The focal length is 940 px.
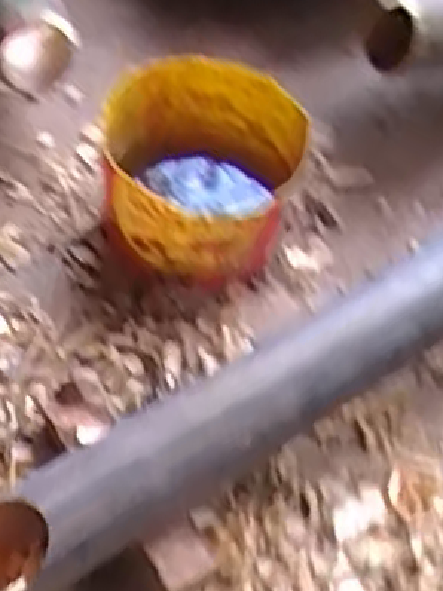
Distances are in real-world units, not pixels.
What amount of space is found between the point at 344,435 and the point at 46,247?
274 millimetres

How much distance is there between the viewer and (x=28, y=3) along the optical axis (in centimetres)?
75.4

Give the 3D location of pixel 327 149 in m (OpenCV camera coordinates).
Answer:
(0.090, -0.123, 0.838)

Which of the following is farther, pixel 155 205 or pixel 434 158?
pixel 434 158

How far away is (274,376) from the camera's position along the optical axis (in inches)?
22.84

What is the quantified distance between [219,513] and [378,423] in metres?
0.139

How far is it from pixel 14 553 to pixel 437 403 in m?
0.327

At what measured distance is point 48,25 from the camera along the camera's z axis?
30.03 inches

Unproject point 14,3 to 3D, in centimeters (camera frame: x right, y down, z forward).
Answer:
(-16.1, -22.3, 74.9)

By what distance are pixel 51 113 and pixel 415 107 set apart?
1.078 ft

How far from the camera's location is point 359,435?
0.667 metres

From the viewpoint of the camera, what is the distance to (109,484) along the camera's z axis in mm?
536

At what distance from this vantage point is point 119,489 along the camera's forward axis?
1.752 ft

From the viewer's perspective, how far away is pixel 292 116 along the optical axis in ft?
2.449

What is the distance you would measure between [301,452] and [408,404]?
0.087 m

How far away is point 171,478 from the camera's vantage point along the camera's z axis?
530 millimetres

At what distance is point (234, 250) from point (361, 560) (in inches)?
9.20

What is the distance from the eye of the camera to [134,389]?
65.7 centimetres

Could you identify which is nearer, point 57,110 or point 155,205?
point 155,205

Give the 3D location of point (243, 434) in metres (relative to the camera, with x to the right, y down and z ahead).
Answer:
(0.013, 0.084, 0.559)
